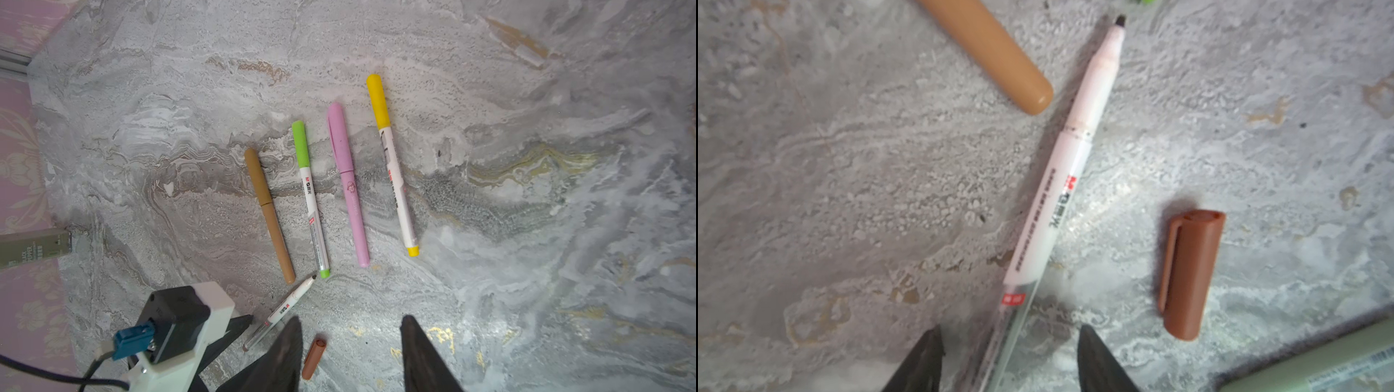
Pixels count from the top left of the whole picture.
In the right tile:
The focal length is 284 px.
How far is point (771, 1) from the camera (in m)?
0.072
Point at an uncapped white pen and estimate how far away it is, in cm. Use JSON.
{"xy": [1050, 216], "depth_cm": 8.1}
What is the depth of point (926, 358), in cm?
7.8
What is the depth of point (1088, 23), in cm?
8.1
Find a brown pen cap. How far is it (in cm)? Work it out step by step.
Pixel: (1188, 272)
Edges: (1171, 333), (1199, 209)
Size in pixels = √((1199 - 1171)² + (333 - 209)²) = 127 px
True size ≈ 4.2 cm
Distance = focal length × true size / size in pixels = 284 × 4.2 / 127 = 9.4 cm
